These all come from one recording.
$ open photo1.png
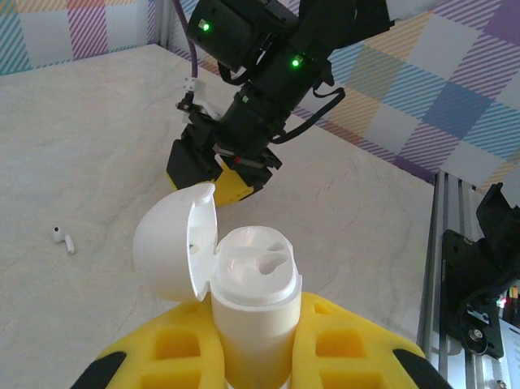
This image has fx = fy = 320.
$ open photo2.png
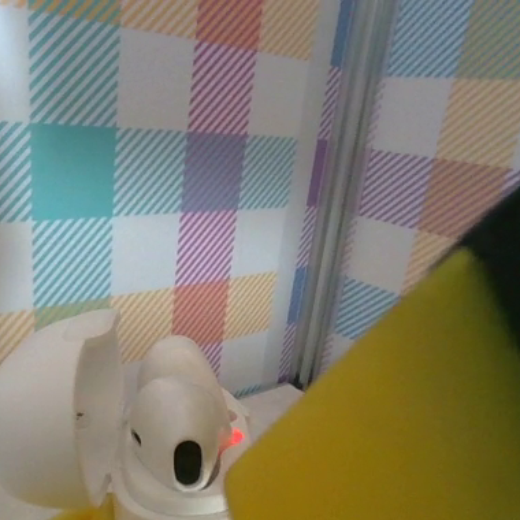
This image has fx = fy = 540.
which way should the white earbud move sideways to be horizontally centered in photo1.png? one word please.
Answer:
Right
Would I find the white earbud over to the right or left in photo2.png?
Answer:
Left
